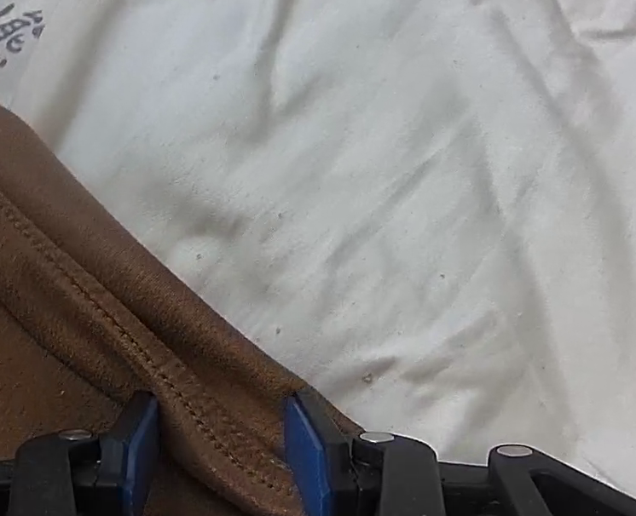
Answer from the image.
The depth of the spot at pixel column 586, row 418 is 16.3 cm.
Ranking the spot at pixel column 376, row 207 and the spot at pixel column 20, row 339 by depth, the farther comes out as the spot at pixel column 376, row 207.
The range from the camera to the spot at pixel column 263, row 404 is 13.9 cm.
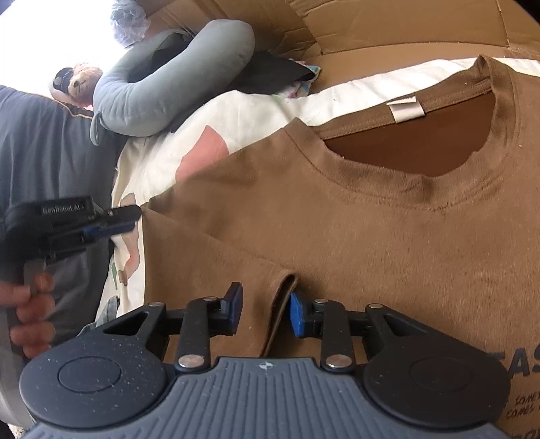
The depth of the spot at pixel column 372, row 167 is 13.8 cm.
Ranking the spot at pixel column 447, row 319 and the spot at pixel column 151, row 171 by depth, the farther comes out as the spot at pixel column 151, row 171.
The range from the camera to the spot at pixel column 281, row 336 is 13.5 cm.
